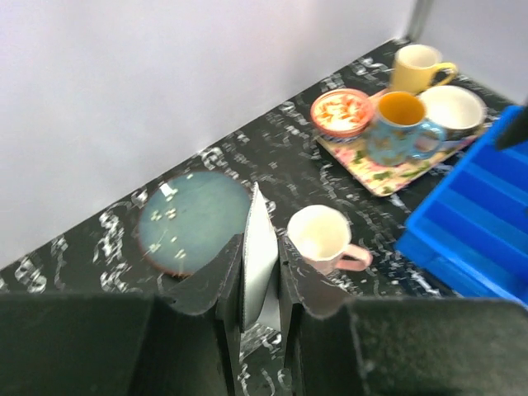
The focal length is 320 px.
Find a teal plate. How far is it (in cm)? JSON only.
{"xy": [196, 210], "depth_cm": 60.1}
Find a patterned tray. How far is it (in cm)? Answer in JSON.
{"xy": [382, 181], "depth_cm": 61.0}
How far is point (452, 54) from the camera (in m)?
0.82
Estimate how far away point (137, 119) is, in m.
0.54
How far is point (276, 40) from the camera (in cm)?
61.6
